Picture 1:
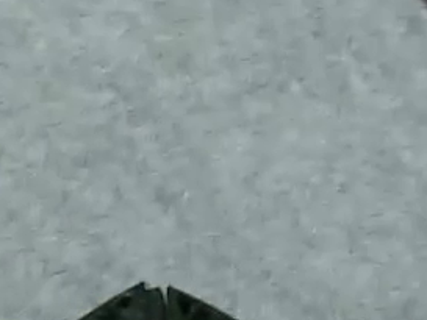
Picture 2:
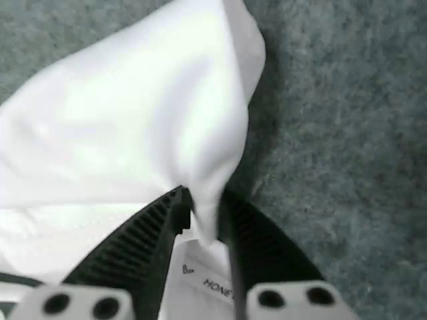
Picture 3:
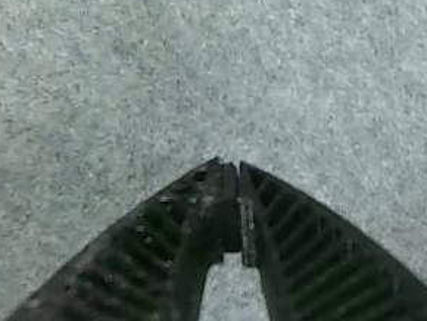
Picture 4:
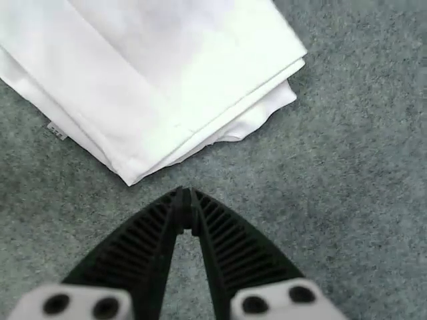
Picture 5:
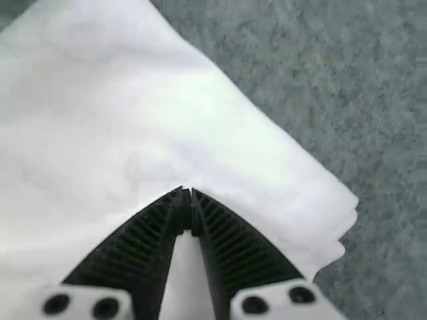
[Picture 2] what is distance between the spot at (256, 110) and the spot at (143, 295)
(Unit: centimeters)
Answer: 7.3 centimeters
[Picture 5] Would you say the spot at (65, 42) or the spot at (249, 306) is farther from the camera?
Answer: The spot at (65, 42)
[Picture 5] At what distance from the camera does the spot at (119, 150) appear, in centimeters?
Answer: 15.5 centimeters
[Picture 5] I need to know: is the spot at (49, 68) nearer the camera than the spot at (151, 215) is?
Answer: No
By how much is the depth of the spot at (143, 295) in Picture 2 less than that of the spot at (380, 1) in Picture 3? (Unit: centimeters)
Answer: 23.1 centimeters
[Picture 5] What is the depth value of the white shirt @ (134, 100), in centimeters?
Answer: 15.4 centimeters
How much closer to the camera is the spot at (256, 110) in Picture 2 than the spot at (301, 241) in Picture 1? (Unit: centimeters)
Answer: 18.6 centimeters
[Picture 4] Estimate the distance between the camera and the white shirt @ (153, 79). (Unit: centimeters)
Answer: 20.0 centimeters
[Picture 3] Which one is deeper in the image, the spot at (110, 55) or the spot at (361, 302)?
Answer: The spot at (110, 55)
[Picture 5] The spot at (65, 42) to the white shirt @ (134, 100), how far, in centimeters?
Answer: 4.3 centimeters
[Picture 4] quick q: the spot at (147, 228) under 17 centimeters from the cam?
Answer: Yes
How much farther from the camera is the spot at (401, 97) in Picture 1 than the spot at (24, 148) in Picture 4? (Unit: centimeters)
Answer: 12.5 centimeters
